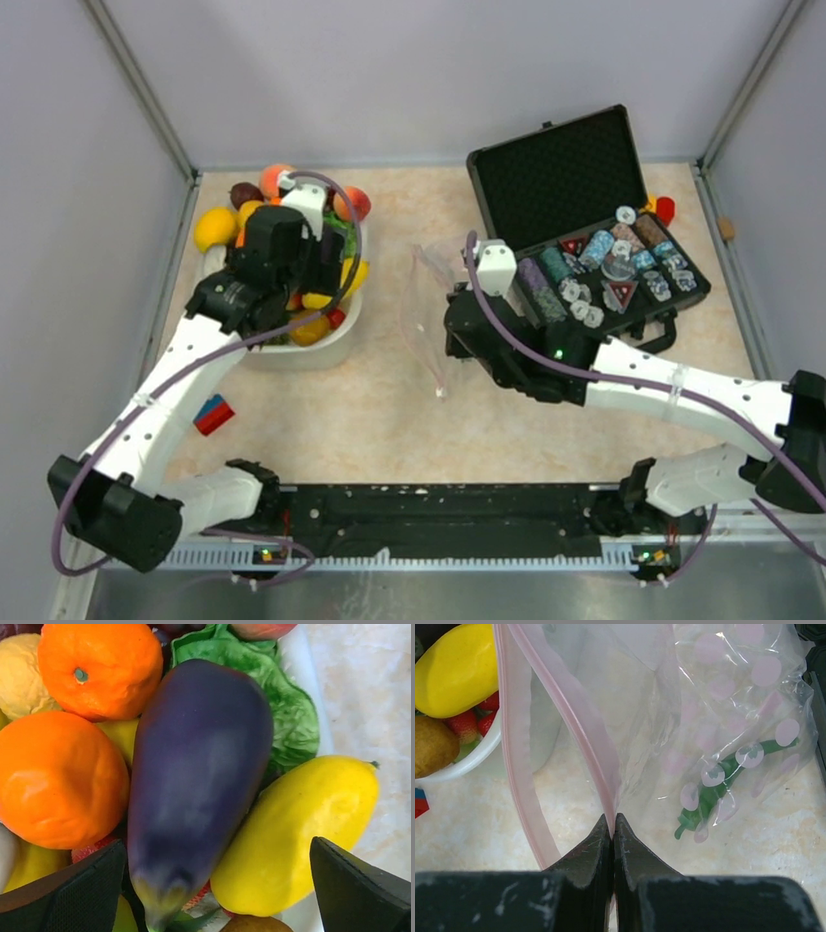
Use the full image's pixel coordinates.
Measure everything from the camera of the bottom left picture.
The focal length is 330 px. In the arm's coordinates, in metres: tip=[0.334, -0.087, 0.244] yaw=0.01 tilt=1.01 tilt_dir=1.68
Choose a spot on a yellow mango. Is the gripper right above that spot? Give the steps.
Yellow mango: pixel (294, 833)
Going straight down, the gripper lands at: (226, 845)
Offset right in the picture ≈ 0.035 m
Offset up in the picture ≈ 0.007 m
Picture right, in the arm's axes = (cos(yaw), sin(yaw)) = (cos(0.01), sin(0.01)) = (1.000, 0.010)
Picture up, in the arm's axes = (-sin(yaw), cos(yaw)) = (-0.010, 1.000)
Move = offset right × picture right + offset up × picture up = 0.035 × (1.000, 0.010) + 0.007 × (-0.010, 1.000) = (0.035, 0.007) m
Goal = tip + move = (0.334, -0.087) + (0.035, 0.007) = (0.369, -0.080) m
Distance to move = √(0.035² + 0.007²) = 0.036 m
Lined up (within 0.02 m)? 0.036 ≥ 0.02, so no
